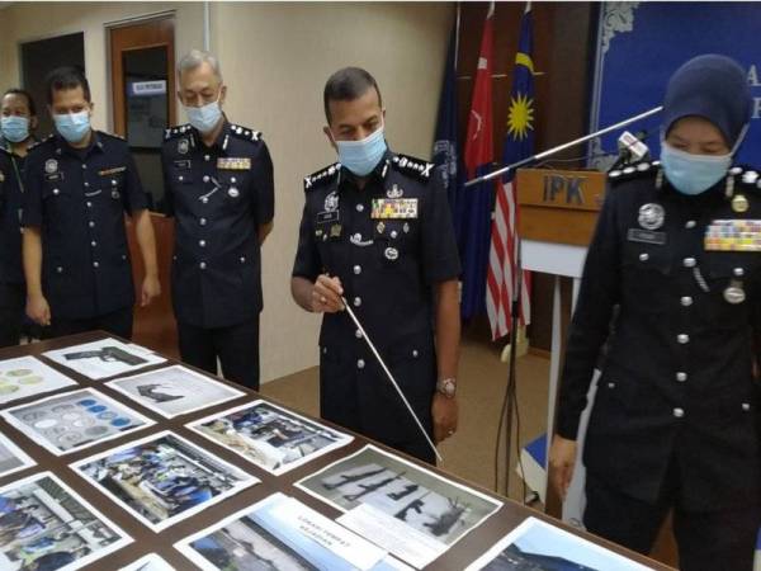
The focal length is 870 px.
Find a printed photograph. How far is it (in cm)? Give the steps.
Pixel: (401, 494)
Endpoints: (307, 476), (487, 517)
Apparent size = sqrt((487 - 307)^2 + (517 - 476)^2) = 185 px
Physical size: about 37.1 cm
Depth = focal length * physical size / apparent size = 870 * 37.1 / 185 = 174.5 cm
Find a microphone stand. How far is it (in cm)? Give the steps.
Pixel: (518, 277)
Endpoints: (506, 494), (563, 144)
Apparent size = sqrt((563 - 506)^2 + (494 - 144)^2) = 355 px
Physical size: about 104.3 cm
Depth = focal length * physical size / apparent size = 870 * 104.3 / 355 = 255.6 cm
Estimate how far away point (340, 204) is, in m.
2.31
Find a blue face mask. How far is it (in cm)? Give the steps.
Pixel: (693, 169)
Endpoints: (661, 163), (726, 174)
Apparent size = sqrt((726 - 661)^2 + (174 - 163)^2) = 66 px
Physical size: about 13.6 cm
Depth = focal length * physical size / apparent size = 870 * 13.6 / 66 = 179.3 cm
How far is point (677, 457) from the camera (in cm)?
185.4
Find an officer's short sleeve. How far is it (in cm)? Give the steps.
Pixel: (438, 235)
Endpoints: (434, 170), (442, 281)
Apparent size = sqrt((442 - 434)^2 + (281 - 170)^2) = 111 px
Physical size: about 28.4 cm
Depth = focal length * physical size / apparent size = 870 * 28.4 / 111 = 222.6 cm
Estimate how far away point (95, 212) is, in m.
3.05
